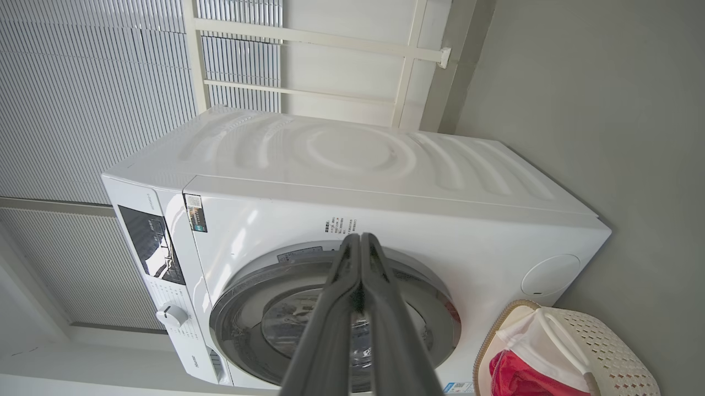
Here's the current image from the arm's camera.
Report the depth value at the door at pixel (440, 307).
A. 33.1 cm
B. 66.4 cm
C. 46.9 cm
C
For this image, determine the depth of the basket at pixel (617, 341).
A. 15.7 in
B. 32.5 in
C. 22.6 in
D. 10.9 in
A
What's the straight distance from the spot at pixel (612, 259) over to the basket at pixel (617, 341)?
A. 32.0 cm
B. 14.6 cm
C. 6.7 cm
B
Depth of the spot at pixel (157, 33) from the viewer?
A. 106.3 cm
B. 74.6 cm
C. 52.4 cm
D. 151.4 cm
A
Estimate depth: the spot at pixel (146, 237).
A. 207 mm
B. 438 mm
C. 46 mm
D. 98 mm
B
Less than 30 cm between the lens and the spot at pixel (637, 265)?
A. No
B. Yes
A
